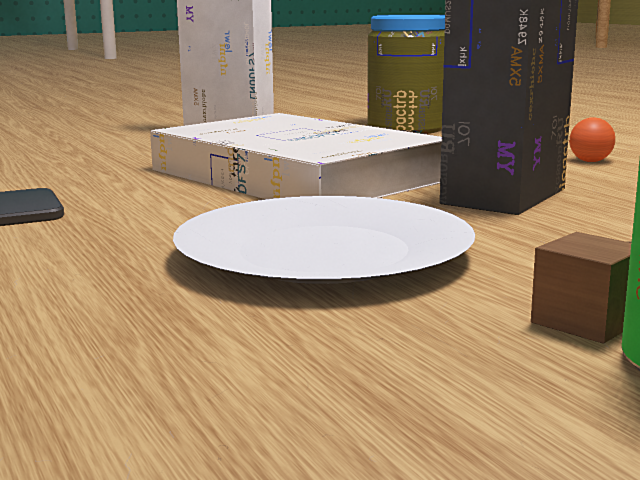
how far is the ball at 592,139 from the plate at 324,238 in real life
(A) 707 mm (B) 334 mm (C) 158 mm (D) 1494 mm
B
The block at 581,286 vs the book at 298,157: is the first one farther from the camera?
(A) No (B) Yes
A
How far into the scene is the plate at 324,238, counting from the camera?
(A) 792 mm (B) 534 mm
B
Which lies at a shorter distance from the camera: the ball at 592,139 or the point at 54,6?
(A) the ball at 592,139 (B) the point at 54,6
A
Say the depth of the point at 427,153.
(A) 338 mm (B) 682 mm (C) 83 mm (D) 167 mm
B
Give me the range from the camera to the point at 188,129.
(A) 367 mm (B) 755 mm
B
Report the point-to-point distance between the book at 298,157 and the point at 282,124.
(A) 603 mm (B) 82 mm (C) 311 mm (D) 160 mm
D
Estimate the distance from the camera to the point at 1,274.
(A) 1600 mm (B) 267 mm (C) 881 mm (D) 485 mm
D
